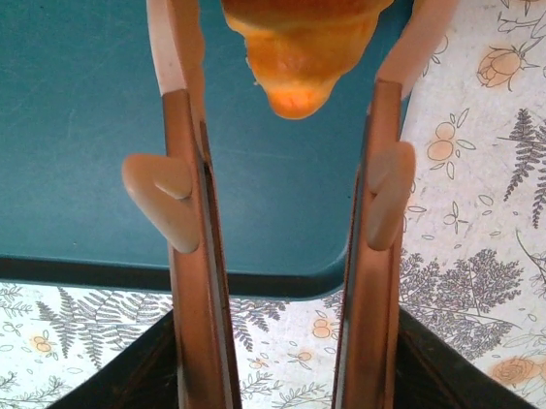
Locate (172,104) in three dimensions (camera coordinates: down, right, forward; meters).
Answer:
(-0.023, -0.023, 0.087)

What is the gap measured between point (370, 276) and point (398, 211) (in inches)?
0.52

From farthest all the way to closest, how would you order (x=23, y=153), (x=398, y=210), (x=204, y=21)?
(x=23, y=153)
(x=204, y=21)
(x=398, y=210)

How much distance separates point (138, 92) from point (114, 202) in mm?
58

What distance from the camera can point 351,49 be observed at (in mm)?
130

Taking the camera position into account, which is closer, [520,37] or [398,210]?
[398,210]

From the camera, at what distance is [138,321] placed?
23.7 cm

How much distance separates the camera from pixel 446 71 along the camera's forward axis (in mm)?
168

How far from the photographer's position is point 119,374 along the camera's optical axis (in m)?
0.062

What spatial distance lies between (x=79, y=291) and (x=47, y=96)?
116mm

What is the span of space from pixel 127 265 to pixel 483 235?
199 millimetres

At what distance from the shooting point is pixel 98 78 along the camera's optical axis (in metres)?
0.164

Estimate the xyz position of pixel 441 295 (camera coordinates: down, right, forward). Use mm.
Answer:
(55, 103, 228)

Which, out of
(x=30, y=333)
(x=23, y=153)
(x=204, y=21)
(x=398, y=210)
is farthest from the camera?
(x=30, y=333)

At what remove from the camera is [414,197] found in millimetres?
197

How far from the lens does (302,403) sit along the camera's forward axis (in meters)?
0.275

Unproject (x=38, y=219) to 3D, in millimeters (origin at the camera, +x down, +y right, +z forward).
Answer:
(8, -122, 197)

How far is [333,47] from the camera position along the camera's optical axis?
0.416 feet

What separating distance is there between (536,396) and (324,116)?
0.267 meters

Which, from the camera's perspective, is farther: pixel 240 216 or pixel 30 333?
pixel 30 333

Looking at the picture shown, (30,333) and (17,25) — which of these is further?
(30,333)

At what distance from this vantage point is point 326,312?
9.21 inches

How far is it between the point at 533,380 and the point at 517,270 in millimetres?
105
